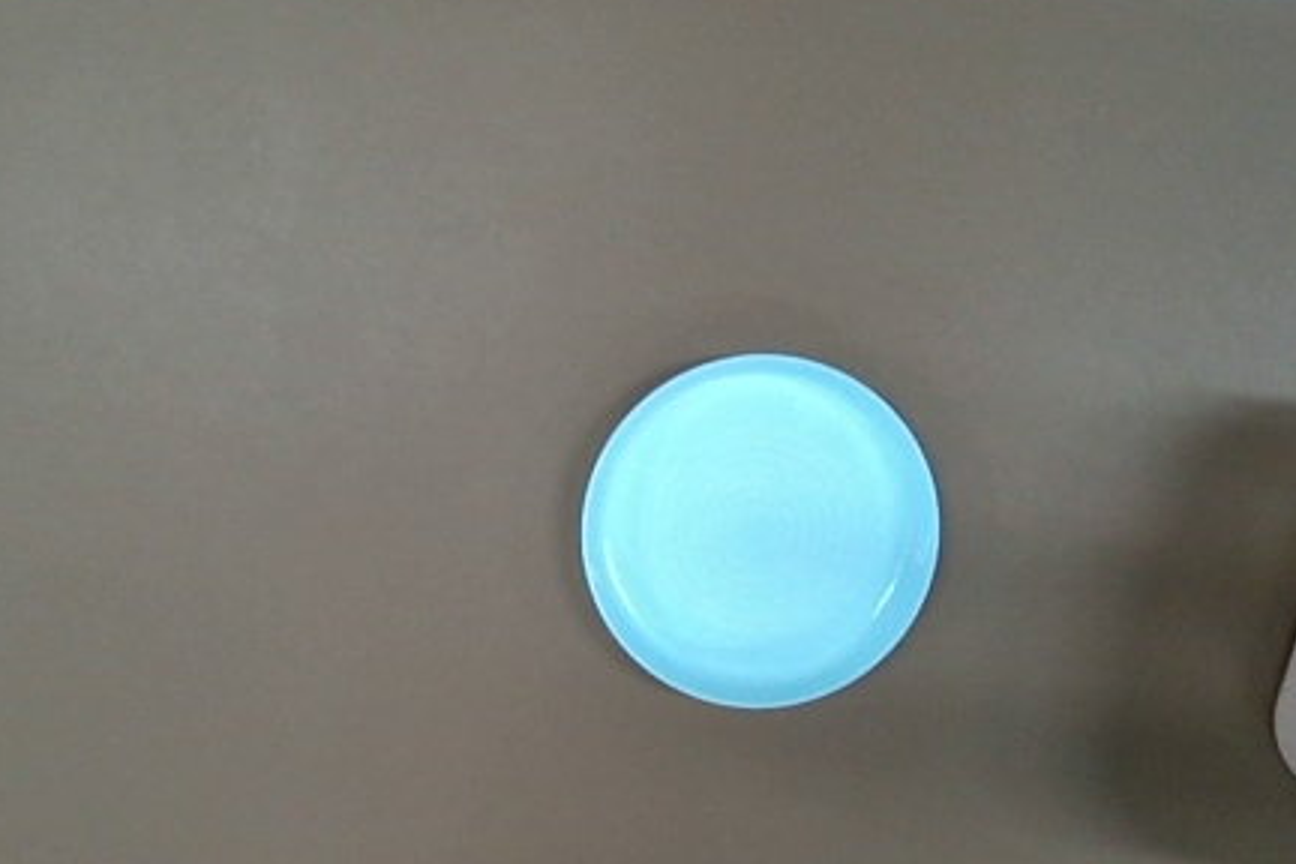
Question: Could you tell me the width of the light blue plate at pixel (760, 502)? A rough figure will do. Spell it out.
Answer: nineteen centimetres

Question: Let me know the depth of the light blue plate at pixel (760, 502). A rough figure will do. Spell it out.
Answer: sixty-two centimetres

